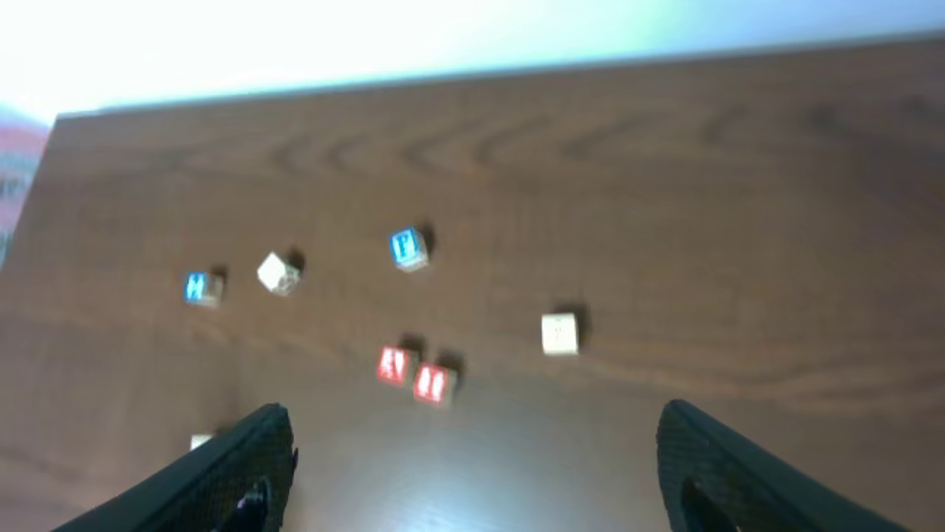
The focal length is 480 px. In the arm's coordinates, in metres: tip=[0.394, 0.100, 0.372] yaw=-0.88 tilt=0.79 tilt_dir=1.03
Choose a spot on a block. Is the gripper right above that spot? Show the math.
Block: pixel (558, 324)
Going straight down, the gripper lands at: (602, 421)
Offset right in the picture: about -0.032 m
Offset up in the picture: about 0.086 m
Picture right, in the arm's axes = (cos(yaw), sin(yaw)) = (cos(-0.88), sin(-0.88)) = (0.637, -0.771)
Picture up, in the arm's axes = (-sin(yaw), cos(yaw)) = (0.771, 0.637)
Move = offset right * picture right + offset up * picture up = -0.032 * (0.637, -0.771) + 0.086 * (0.771, 0.637) = (0.046, 0.079) m
Goal = tip + move = (0.394, 0.100) + (0.046, 0.079) = (0.440, 0.179) m
Distance to move = sqrt(0.046^2 + 0.079^2) = 0.091 m
Lined up (within 0.02 m)? 0.091 >= 0.02, so no
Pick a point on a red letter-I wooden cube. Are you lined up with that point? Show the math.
Red letter-I wooden cube: pixel (434, 384)
Going straight down, the gripper lands at: (602, 421)
Offset right in the picture: about -0.155 m
Offset up in the picture: about 0.032 m
Picture right, in the arm's axes = (cos(yaw), sin(yaw)) = (cos(-0.88), sin(-0.88)) = (0.637, -0.771)
Picture up, in the arm's axes = (-sin(yaw), cos(yaw)) = (0.771, 0.637)
Move = offset right * picture right + offset up * picture up = -0.155 * (0.637, -0.771) + 0.032 * (0.771, 0.637) = (-0.074, 0.140) m
Goal = tip + move = (0.394, 0.100) + (-0.074, 0.140) = (0.320, 0.240) m
Distance to move = sqrt((-0.074)^2 + 0.140^2) = 0.158 m
Lined up (within 0.02 m)? 0.158 >= 0.02, so no
